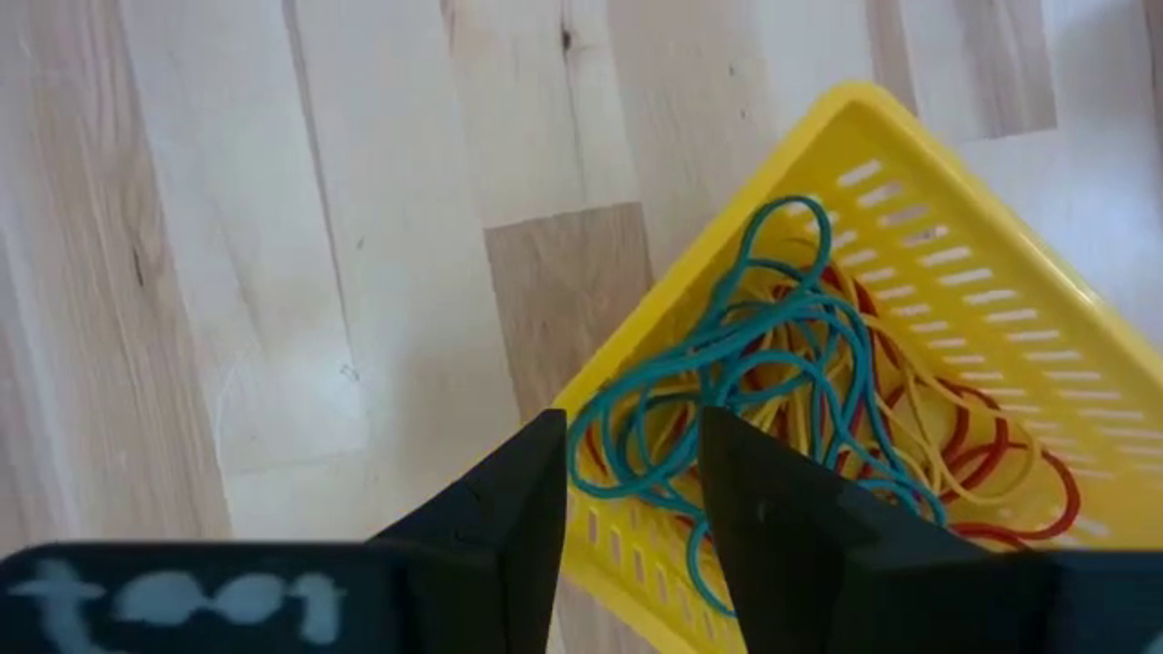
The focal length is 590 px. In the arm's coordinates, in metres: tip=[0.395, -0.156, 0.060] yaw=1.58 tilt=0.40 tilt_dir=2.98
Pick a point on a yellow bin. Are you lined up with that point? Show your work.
Yellow bin: at (1000, 315)
Spot straight below the gripper: (614, 414)
Offset right in the picture ≈ 0.090 m
Offset up in the picture ≈ 0.024 m
Picture right, in the arm's axes = (cos(yaw), sin(yaw)) = (cos(1.58), sin(1.58)) = (-0.009, 1.000)
Picture up, in the arm's axes = (-sin(yaw), cos(yaw)) = (-1.000, -0.009)
Move = offset right × picture right + offset up × picture up = 0.090 × (-0.009, 1.000) + 0.024 × (-1.000, -0.009) = (-0.025, 0.090) m
New position = tip + move = (0.395, -0.156) + (-0.025, 0.090) = (0.370, -0.066) m
Distance to move = √((-0.025)² + 0.090²) = 0.093 m
Lined up (within 0.02 m)? 0.093 ≥ 0.02, so no
